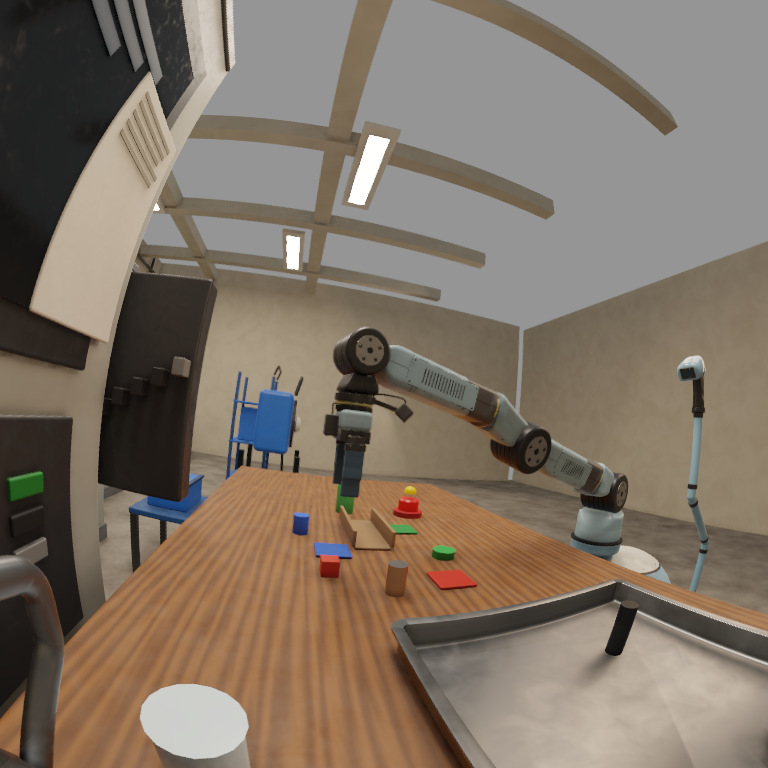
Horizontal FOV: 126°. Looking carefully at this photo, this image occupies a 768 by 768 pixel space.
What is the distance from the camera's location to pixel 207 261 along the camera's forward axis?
6.137 meters

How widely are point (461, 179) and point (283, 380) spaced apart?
5612 mm

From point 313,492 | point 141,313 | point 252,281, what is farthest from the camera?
point 252,281

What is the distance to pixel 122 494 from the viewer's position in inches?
113.70

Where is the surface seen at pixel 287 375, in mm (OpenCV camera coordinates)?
(-2138, -188, 7546)

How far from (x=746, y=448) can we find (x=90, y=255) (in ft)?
20.783

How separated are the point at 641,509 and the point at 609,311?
4.012 m

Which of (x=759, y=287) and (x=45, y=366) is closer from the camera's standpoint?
(x=45, y=366)

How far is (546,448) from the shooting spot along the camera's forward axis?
730mm

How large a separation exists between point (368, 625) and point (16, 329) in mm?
682

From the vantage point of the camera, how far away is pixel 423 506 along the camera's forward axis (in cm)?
130.9

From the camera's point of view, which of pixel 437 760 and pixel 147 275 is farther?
pixel 147 275

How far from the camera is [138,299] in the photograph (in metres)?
0.706

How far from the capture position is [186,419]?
72.5 centimetres

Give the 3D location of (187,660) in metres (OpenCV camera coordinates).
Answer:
(-0.222, 0.313, 0.263)

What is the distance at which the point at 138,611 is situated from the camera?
0.318 metres

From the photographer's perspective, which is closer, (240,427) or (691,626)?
(691,626)

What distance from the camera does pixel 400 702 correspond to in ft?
0.866

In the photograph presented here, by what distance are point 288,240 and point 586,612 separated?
5759 mm

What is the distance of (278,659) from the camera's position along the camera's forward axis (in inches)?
12.37

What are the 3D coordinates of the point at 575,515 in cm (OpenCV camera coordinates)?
(302.0, 207.4, 467.6)

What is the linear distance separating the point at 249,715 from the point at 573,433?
26.182ft

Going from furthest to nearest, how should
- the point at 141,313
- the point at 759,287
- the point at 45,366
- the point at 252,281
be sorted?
the point at 252,281 → the point at 759,287 → the point at 141,313 → the point at 45,366
